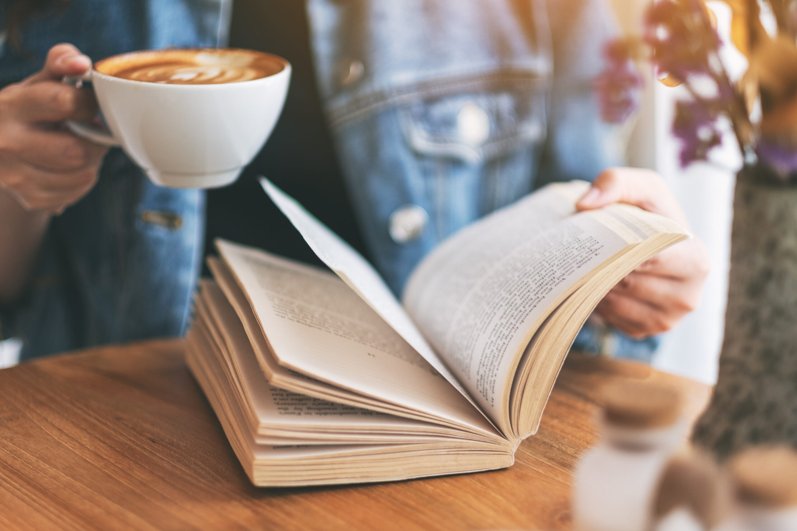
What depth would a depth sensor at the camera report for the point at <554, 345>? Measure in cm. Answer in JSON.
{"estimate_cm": 38.4}
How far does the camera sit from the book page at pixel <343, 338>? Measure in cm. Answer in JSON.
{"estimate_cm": 41.7}
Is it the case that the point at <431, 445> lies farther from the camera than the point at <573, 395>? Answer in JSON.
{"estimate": false}
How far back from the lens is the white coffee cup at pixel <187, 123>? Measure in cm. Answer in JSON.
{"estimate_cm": 42.0}
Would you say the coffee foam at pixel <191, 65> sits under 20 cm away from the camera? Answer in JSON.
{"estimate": false}
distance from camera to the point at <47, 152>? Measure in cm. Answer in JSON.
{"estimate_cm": 46.2}
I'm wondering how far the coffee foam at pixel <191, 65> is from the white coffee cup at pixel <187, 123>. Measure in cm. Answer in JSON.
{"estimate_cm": 5.5}
